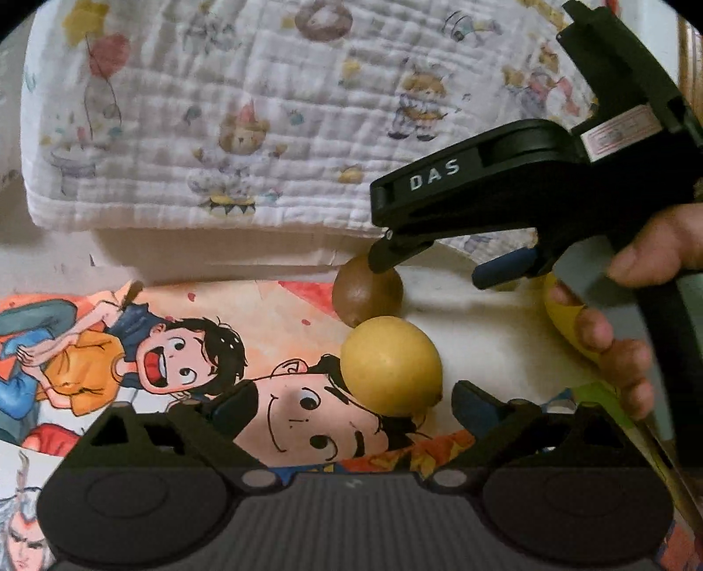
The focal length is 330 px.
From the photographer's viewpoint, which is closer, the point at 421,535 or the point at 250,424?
the point at 421,535

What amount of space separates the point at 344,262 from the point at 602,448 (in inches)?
9.12

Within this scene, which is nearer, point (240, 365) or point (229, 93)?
point (229, 93)

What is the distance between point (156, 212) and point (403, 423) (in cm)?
19.5

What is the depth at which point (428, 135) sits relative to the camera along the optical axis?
207 mm

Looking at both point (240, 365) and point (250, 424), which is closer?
point (250, 424)

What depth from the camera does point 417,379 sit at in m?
0.167

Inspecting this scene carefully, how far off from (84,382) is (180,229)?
4.99 inches

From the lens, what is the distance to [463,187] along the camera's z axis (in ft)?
0.347

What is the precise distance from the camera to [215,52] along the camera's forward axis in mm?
132

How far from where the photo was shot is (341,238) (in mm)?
250

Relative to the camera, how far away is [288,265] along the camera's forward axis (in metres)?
0.257

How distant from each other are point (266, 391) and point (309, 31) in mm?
226

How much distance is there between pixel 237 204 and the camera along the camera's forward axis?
0.190 m

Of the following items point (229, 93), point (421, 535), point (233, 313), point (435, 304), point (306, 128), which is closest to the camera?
point (421, 535)

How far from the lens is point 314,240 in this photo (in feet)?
0.803

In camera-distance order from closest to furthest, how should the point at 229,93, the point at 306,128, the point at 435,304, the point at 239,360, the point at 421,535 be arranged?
the point at 421,535, the point at 229,93, the point at 306,128, the point at 239,360, the point at 435,304

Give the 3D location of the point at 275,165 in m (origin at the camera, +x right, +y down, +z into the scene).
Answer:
(-0.050, -0.089, 0.190)

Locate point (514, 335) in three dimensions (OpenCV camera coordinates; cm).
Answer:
(15.1, 2.9, 28.0)

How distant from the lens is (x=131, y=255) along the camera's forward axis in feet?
0.662

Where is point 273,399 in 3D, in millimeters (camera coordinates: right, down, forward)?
(-49, 57, 185)

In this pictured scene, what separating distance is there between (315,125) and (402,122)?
0.061 metres

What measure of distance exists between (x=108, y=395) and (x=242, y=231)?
0.147m
